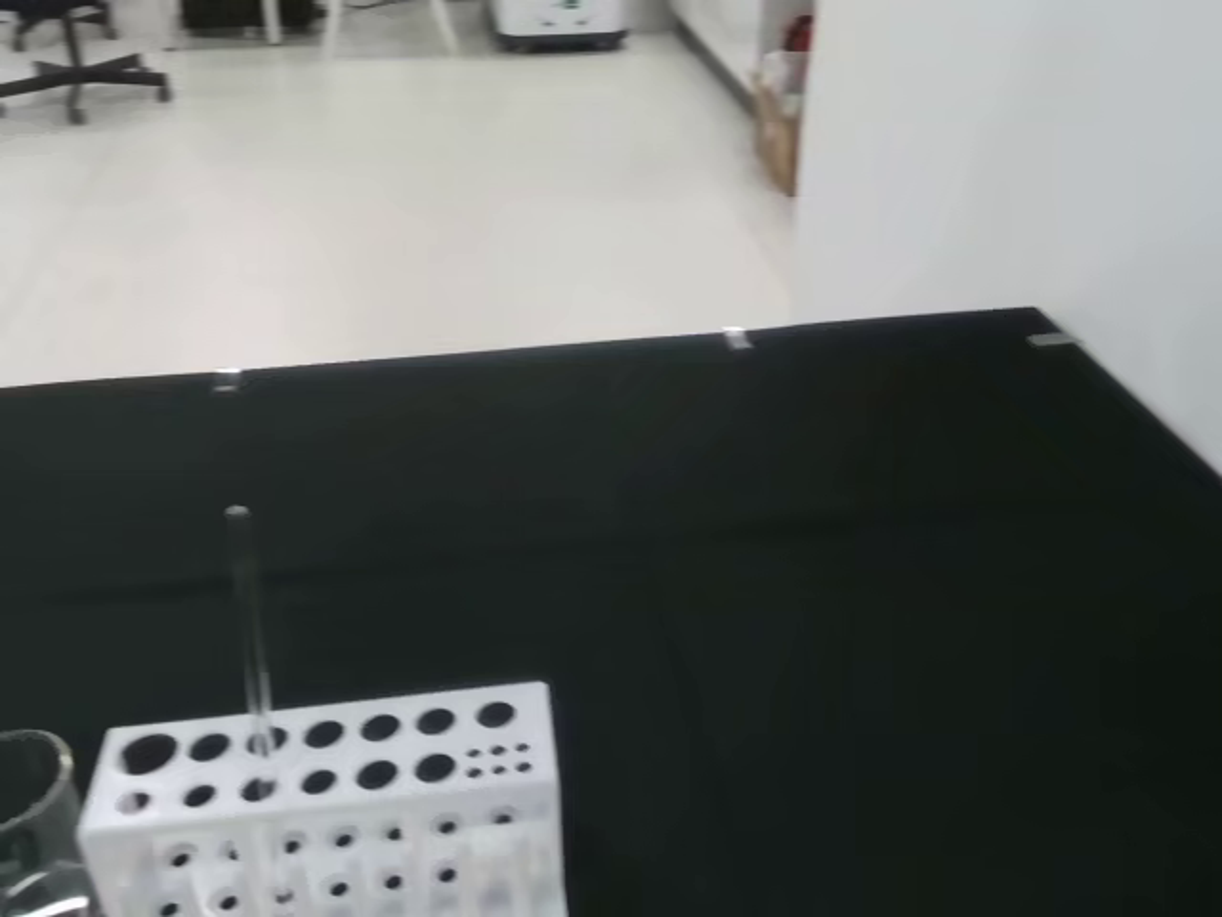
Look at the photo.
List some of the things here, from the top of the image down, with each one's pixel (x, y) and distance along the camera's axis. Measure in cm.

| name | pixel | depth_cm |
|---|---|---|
| black office chair | [128, 69] | 389.2 |
| brown cardboard box | [778, 134] | 328.8 |
| glass stirring rod | [239, 520] | 50.2 |
| clear glass beaker | [42, 874] | 57.5 |

